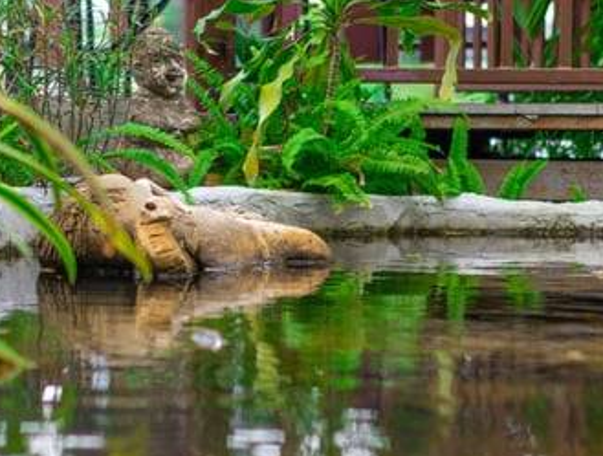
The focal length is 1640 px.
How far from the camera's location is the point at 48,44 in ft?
20.4

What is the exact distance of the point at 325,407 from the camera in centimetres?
243

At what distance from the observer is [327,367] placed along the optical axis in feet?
9.37

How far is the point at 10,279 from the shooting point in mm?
4671

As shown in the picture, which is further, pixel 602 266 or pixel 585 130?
pixel 585 130

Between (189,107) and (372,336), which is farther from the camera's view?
(189,107)

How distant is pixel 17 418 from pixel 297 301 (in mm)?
1828

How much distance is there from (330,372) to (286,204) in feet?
13.1

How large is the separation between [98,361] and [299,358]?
0.36m

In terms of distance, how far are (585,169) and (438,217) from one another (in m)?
1.31

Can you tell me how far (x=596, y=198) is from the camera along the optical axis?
8076 mm

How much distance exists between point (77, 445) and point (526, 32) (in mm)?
6640

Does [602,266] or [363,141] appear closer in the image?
[602,266]

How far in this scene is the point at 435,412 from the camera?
7.77ft

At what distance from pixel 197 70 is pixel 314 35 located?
0.63 meters

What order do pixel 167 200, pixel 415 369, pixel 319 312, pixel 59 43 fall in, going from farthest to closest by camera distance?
1. pixel 59 43
2. pixel 167 200
3. pixel 319 312
4. pixel 415 369

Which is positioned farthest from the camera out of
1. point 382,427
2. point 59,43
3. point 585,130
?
point 585,130

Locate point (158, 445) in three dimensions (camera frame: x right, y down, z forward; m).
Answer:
(-0.18, 0.28, 2.10)

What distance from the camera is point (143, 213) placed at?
199 inches

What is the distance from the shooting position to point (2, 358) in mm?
2592

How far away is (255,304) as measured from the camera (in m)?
4.01

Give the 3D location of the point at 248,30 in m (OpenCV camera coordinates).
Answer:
(-0.26, -0.97, 8.09)

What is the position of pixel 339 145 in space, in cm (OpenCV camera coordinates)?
(16, -34, 681)
